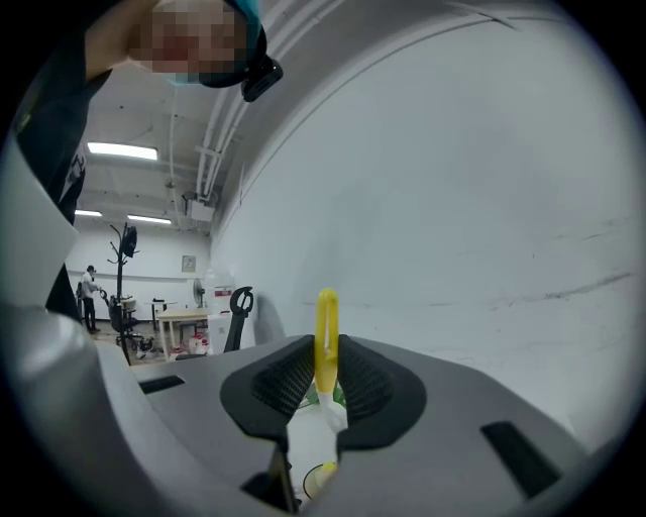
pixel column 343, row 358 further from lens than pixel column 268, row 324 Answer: No
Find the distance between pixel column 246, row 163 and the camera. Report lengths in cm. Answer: 187.0
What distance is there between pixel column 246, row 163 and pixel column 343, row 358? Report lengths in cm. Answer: 257.8
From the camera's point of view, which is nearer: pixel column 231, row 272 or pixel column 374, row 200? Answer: pixel column 374, row 200
